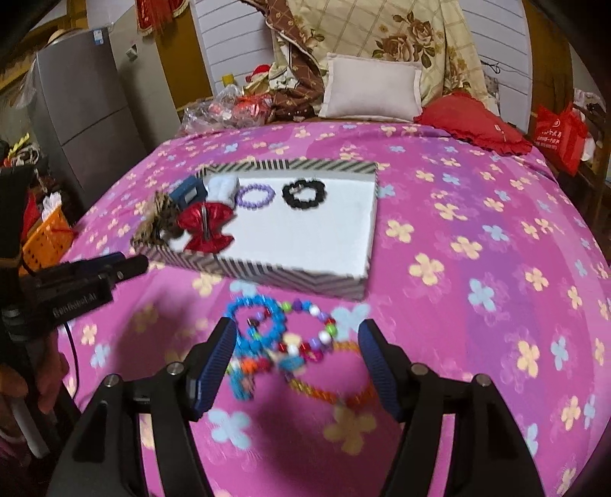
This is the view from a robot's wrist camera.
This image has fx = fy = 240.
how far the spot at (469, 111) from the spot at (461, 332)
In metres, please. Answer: The distance is about 0.74 m.
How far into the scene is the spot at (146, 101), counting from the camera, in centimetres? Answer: I'd say 119 cm.
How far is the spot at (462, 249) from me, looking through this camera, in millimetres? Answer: 228 mm or so.
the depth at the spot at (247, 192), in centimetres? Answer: About 38 cm from the camera.
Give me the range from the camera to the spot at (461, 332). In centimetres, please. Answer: 17 cm.
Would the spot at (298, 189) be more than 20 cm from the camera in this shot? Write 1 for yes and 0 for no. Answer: 1
